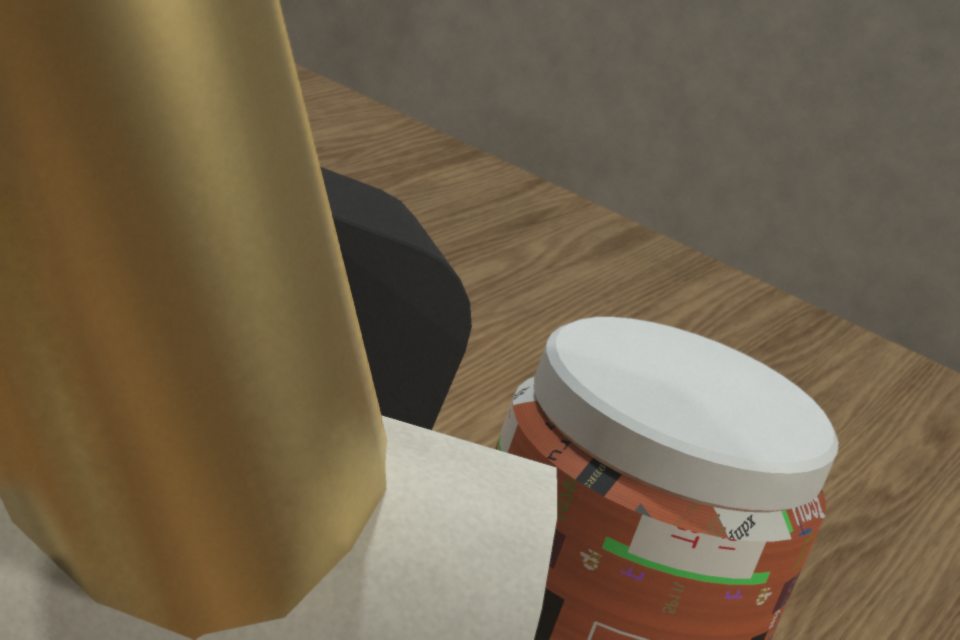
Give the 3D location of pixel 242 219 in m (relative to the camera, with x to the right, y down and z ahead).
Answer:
(-0.021, -0.009, 0.168)

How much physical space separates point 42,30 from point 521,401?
1.195ft

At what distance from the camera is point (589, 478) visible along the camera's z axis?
0.479 meters

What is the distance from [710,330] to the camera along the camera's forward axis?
89.4 cm

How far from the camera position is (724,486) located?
473 mm

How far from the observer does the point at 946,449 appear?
2.782 feet

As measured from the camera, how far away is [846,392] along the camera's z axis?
87.5 cm

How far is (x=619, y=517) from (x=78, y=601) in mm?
298

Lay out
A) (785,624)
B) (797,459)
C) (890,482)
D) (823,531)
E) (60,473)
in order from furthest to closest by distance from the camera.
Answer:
1. (890,482)
2. (823,531)
3. (785,624)
4. (797,459)
5. (60,473)

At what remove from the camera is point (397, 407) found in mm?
342

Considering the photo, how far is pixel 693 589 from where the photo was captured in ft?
1.577

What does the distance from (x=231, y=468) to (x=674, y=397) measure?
325 millimetres

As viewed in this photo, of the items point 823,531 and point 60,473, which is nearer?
point 60,473

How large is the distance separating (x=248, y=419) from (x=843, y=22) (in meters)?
3.449

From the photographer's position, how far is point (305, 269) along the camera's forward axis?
0.178 metres

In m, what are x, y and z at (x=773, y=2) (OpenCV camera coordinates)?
(0.541, -0.585, 3.512)

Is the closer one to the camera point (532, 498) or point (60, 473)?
point (60, 473)
